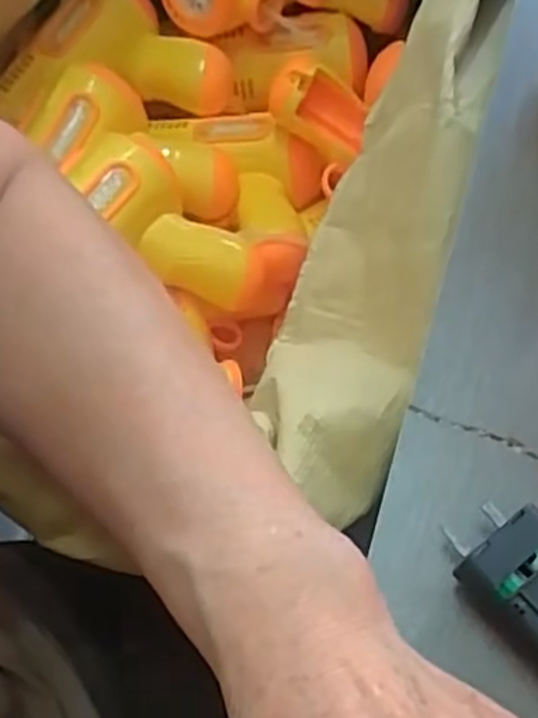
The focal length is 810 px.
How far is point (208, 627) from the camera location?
0.705ft

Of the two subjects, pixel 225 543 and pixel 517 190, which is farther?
pixel 517 190

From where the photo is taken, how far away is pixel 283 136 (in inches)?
22.76

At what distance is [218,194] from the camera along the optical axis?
22.57 inches

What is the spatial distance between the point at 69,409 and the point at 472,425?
0.439 ft

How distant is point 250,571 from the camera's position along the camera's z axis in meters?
0.219

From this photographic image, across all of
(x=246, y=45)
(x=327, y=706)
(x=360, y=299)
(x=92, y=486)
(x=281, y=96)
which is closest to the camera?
(x=327, y=706)

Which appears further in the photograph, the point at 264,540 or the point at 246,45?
the point at 246,45

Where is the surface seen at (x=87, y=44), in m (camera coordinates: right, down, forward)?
(-0.110, -0.189, 0.599)

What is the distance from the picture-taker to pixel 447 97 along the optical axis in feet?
1.240

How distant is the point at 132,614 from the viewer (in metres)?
0.393

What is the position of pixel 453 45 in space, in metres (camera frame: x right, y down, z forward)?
(0.082, -0.131, 0.388)

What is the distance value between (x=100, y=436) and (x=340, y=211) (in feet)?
0.655

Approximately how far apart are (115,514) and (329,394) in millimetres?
118

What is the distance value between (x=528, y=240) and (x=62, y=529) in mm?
214

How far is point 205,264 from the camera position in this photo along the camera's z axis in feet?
1.688

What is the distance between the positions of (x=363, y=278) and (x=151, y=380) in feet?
0.521

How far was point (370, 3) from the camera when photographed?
63.8 cm

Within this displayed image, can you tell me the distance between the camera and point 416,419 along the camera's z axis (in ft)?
0.946

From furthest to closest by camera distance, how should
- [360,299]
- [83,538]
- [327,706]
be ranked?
[360,299], [83,538], [327,706]

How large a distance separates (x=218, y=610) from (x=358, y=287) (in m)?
0.206

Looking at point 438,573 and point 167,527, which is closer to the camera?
point 167,527

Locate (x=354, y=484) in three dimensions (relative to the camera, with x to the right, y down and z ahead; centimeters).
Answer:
(3.4, 5.1, 32.3)
